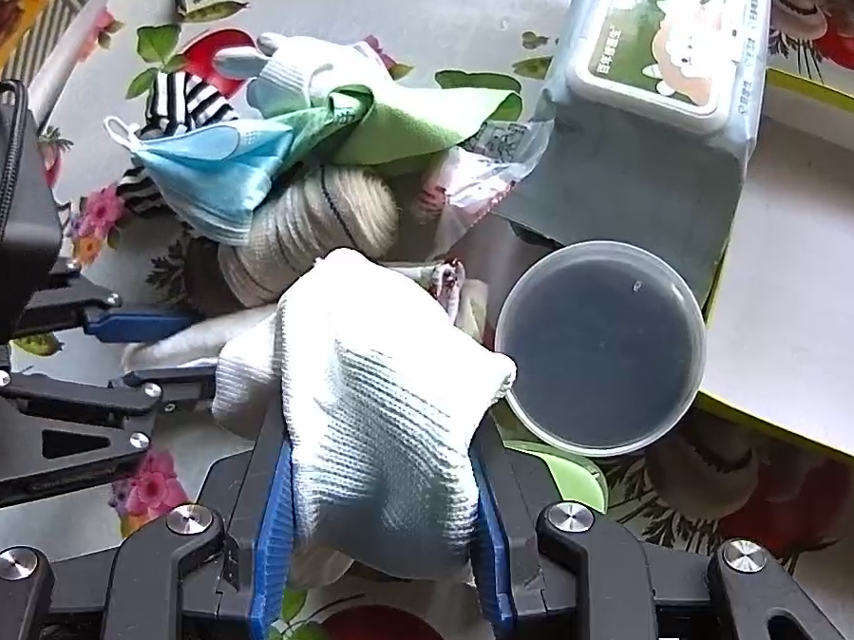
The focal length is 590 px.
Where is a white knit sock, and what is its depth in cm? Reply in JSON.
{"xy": [386, 388], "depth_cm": 10.4}
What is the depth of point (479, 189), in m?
0.21
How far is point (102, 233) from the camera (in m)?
0.34
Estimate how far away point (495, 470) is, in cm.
9.2
